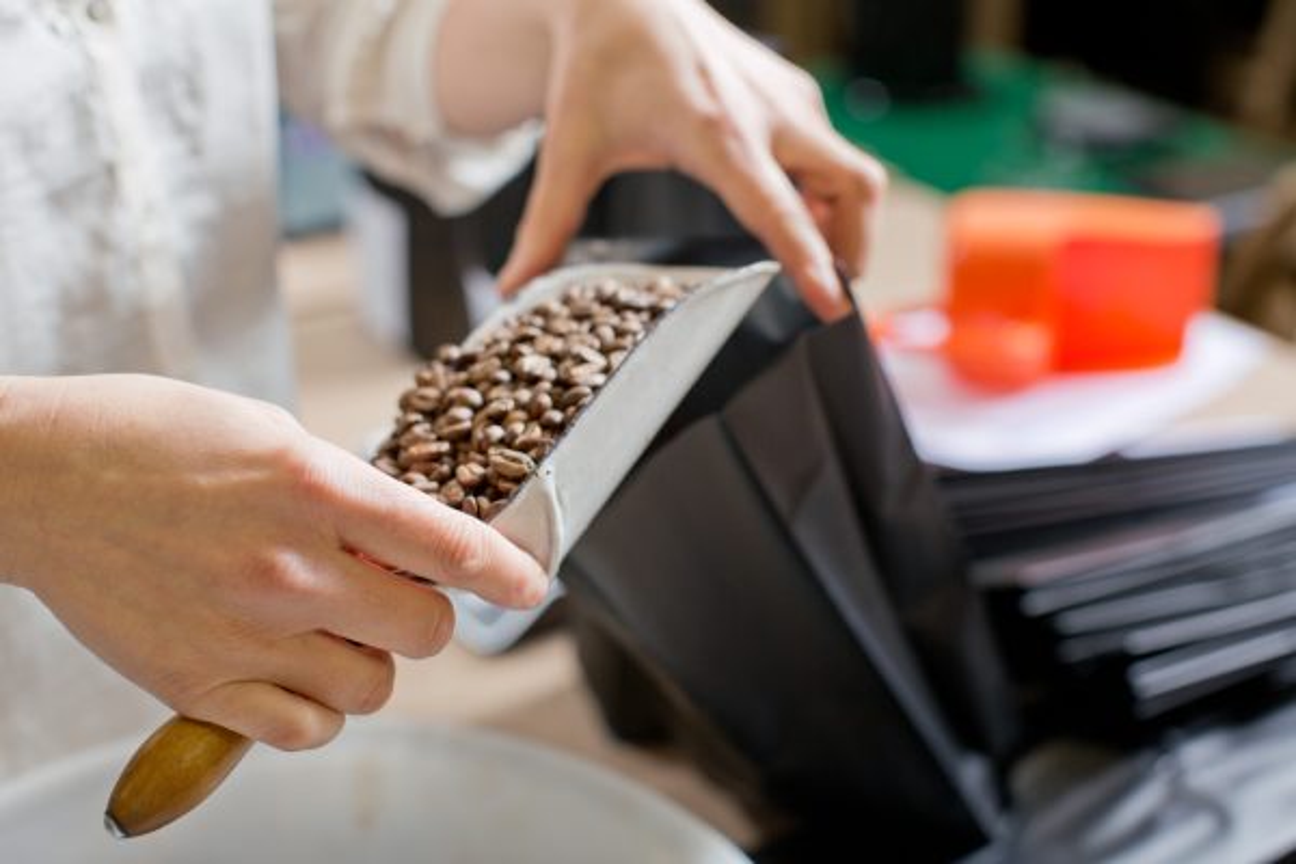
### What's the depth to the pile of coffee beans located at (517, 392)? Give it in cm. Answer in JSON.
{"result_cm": 87.2}

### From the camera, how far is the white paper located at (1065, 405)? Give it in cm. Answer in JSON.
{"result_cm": 138.7}

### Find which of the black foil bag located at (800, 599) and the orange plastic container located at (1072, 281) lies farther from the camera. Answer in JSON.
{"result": "orange plastic container"}

